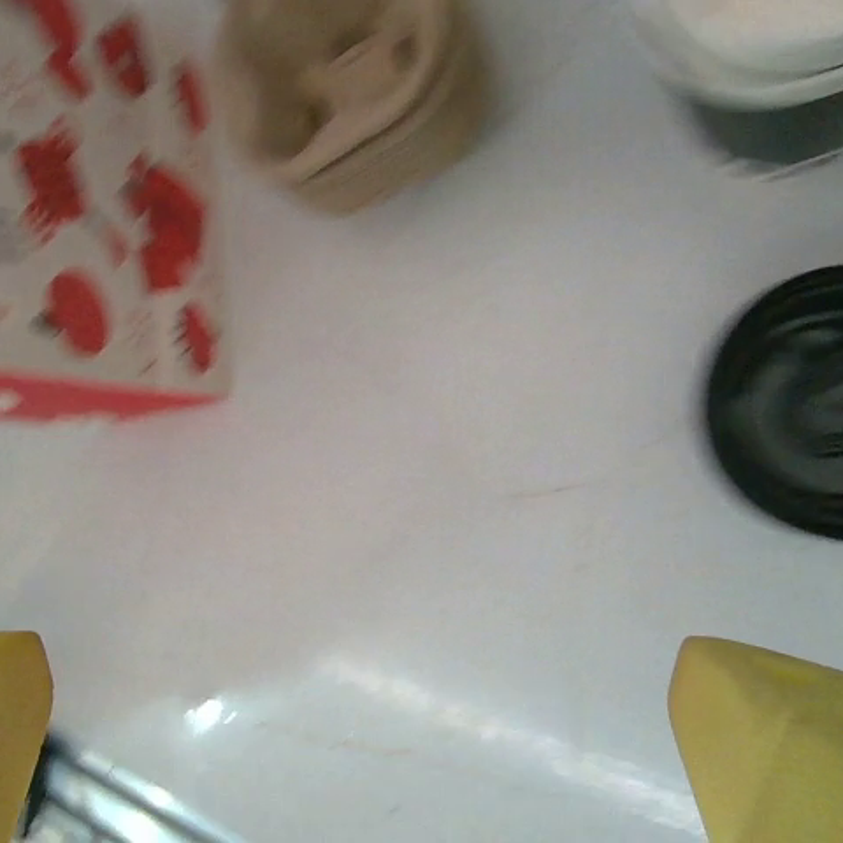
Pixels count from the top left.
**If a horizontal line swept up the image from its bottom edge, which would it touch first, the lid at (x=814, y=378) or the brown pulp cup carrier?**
The lid

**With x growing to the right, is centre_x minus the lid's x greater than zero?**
No

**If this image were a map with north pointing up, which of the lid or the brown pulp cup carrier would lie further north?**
The brown pulp cup carrier

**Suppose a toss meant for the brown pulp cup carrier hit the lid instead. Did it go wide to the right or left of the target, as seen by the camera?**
Right

